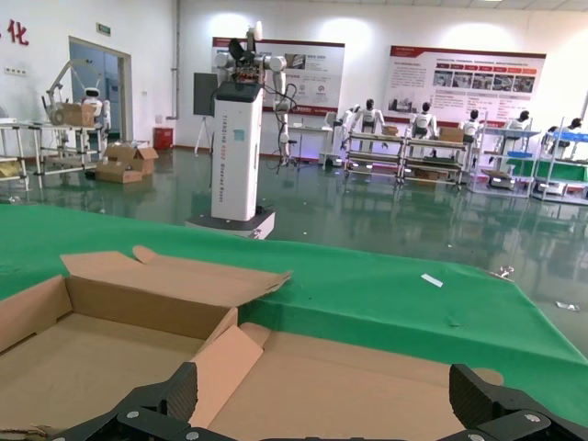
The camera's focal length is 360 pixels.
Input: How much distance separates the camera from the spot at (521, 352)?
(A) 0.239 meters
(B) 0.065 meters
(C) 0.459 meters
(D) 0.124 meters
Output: (C) 0.459 meters
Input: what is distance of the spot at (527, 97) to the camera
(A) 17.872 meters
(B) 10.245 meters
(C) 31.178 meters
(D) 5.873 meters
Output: (D) 5.873 meters
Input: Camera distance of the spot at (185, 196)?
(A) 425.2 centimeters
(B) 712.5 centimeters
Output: (A) 425.2 centimeters
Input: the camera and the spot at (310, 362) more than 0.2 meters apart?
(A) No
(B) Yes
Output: (B) Yes
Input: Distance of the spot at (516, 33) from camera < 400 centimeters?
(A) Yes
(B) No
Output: (B) No
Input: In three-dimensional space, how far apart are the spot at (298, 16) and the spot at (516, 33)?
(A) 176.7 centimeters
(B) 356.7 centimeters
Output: (B) 356.7 centimeters
